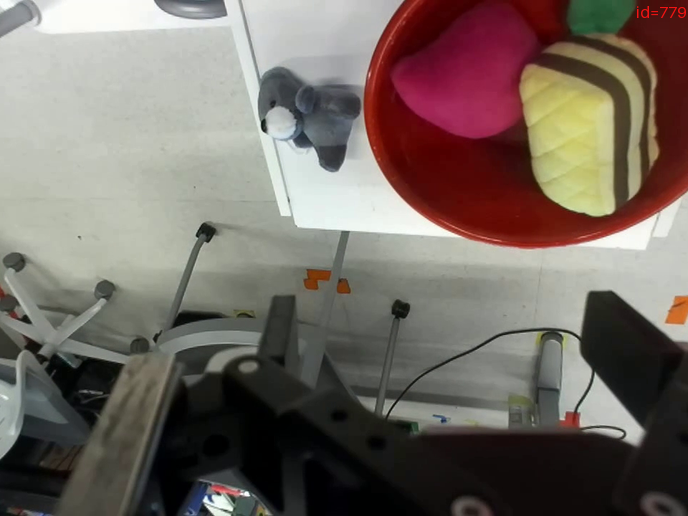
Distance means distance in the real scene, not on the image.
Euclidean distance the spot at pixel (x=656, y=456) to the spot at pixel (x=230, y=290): 1.82 metres
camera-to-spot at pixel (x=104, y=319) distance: 2.19 metres
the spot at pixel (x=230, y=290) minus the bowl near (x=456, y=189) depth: 1.55 metres
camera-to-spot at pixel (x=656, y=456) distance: 0.08 metres
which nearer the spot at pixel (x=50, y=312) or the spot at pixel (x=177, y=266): the spot at pixel (x=177, y=266)
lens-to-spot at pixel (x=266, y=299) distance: 1.83 metres
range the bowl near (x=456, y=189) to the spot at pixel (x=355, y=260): 1.23 metres
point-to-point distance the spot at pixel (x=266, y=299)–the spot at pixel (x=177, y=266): 0.33 metres
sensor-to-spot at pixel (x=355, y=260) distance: 1.52 metres
